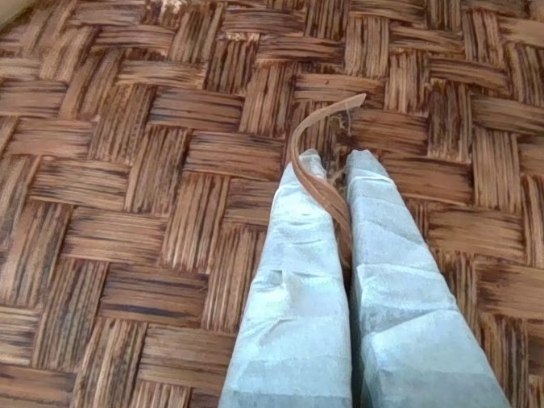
Distance from camera to the surface at x=105, y=222: does it exceed 7.5 inches? Return JSON.
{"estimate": false}
Distance from camera to the surface at x=504, y=132: does it exceed 3 inches? Return JSON.
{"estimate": true}
Distance from camera to the surface at x=207, y=225: does it exceed 10 inches? Return JSON.
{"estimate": false}
Distance from camera to the surface at x=450, y=160: does it exceed 3.8 inches? Return JSON.
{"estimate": true}
Distance from camera to the surface at x=199, y=221: does it exceed 2 inches? Return JSON.
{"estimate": true}
